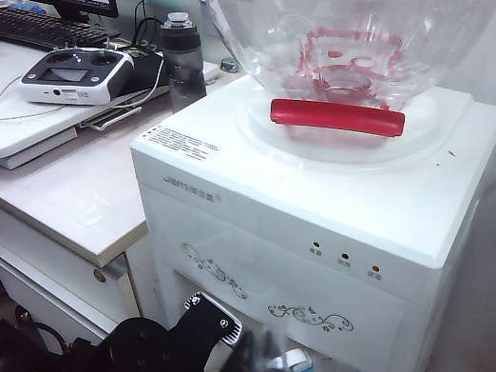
How far should I advance the hand so its fingertips are level with the dispenser at (366, 225)?
=> 187 millimetres
Which horizontal and vertical shift centers the end effector on the blue-collared outlet at (296, 365)?
=> 7 millimetres right / 294 millimetres down
The dispenser at (366, 225), left or right of the fingertips, and how much?
=> 57 millimetres right
